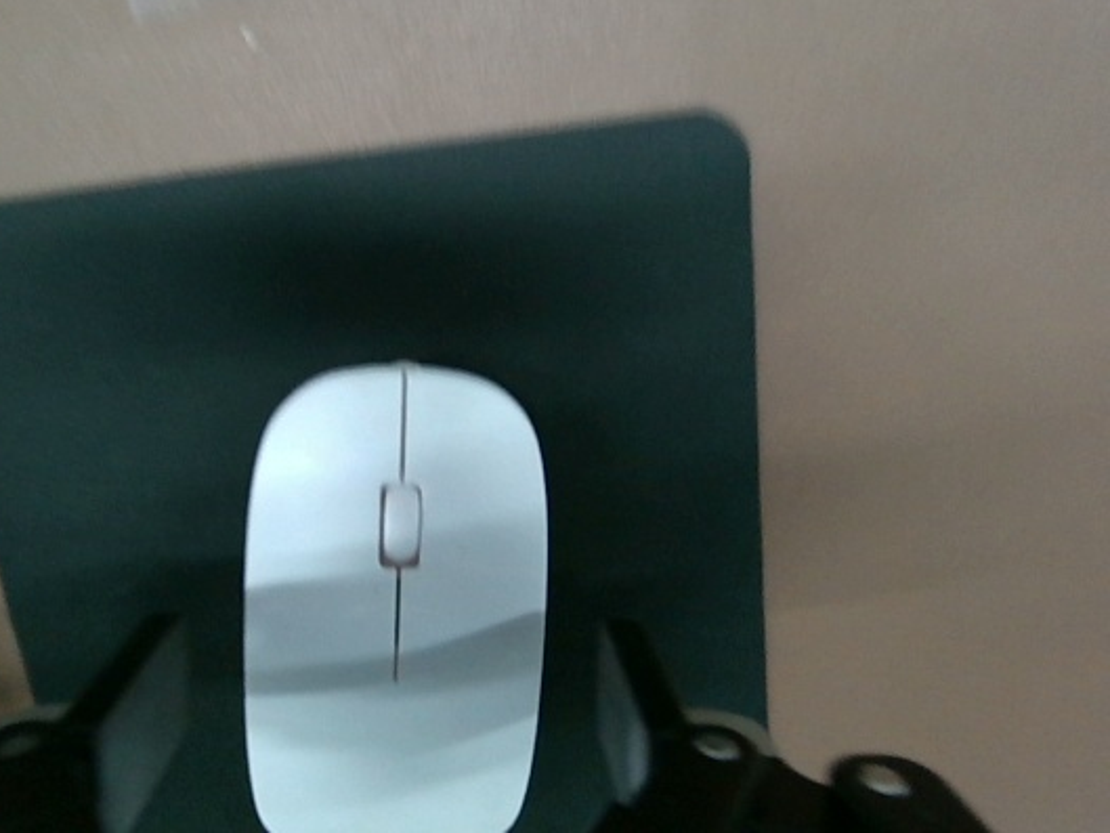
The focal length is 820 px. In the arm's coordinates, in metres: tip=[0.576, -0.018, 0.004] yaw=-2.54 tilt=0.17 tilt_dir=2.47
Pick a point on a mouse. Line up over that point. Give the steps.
Mouse: at (393, 554)
Going straight down, the gripper lands at: (394, 646)
Offset right in the picture ≈ 0.001 m
Offset up in the picture ≈ 0.022 m
Picture right, in the arm's axes = (cos(yaw), sin(yaw)) = (cos(-2.54), sin(-2.54)) = (-0.824, -0.566)
Picture up, in the arm's axes = (-sin(yaw), cos(yaw)) = (0.566, -0.824)
Move = offset right × picture right + offset up × picture up = 0.001 × (-0.824, -0.566) + 0.022 × (0.566, -0.824) = (0.012, -0.019) m
Goal = tip + move = (0.576, -0.018) + (0.012, -0.019) = (0.588, -0.037) m
Distance to move = √(0.012² + (-0.019)²) = 0.022 m
Lined up already (within 0.02 m)? 0.022 ≥ 0.02, so no
